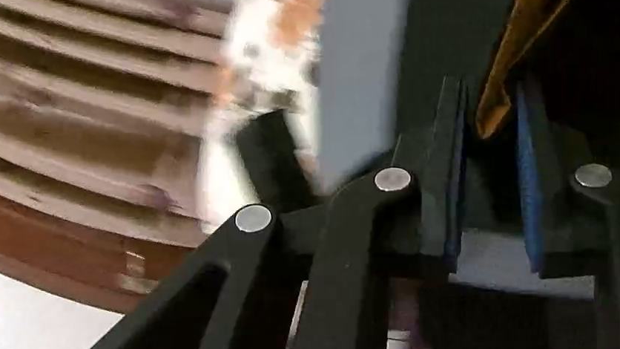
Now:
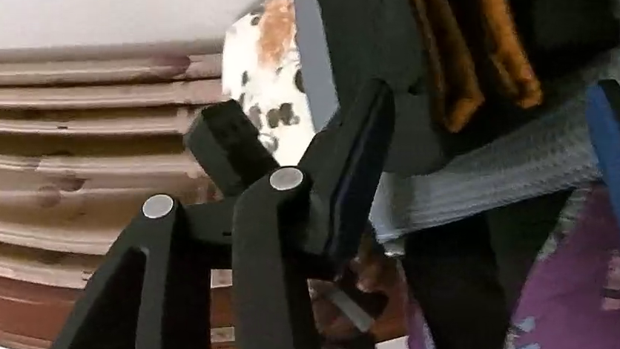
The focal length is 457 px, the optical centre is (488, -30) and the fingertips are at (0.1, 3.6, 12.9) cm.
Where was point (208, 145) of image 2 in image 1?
[254, 151]
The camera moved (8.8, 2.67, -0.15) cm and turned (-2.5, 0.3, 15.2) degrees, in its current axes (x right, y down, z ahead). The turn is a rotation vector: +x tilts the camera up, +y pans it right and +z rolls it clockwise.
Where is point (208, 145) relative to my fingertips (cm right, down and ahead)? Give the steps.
Match in image 1: (254, 151)
Lens distortion: too large to triangulate
Estimated depth ≈ 26.9 cm
Right of the camera ≈ -20.3 cm
Down from the camera ≈ 12.7 cm
From the fingertips = (right, down, depth) - fingertips = (-20.3, 12.7, 26.9) - (0.1, 3.6, 12.9) = (-20.4, 9.1, 14.0) cm
Between the fingers? no
